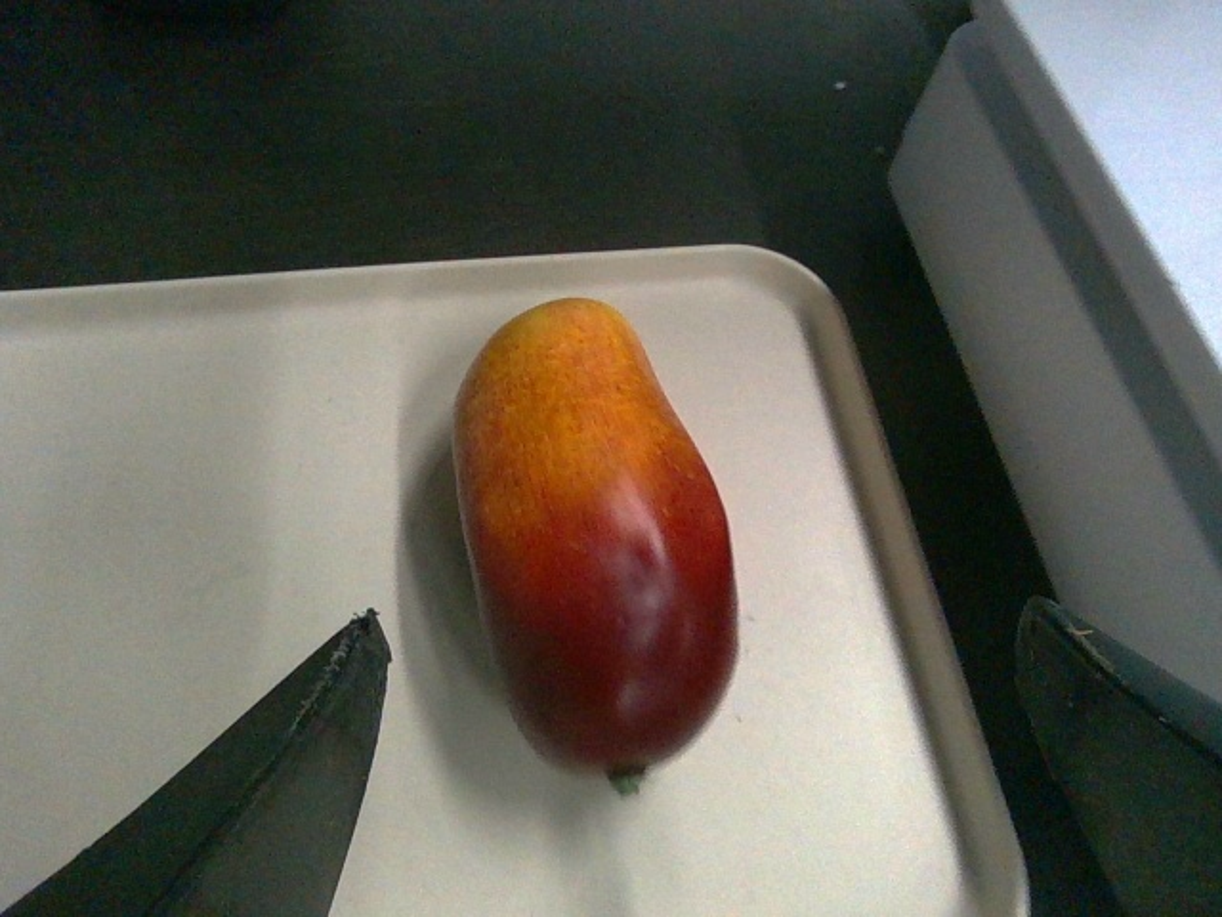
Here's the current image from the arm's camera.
[request] Find the true width of the dark red mango at (594, 537).
A: 5.6 centimetres
B: 10.8 centimetres
[reply] A
[request] depth from camera for the dark red mango at (594, 537)
A: 31.4 centimetres
B: 7.5 centimetres
C: 15.4 centimetres
[reply] C
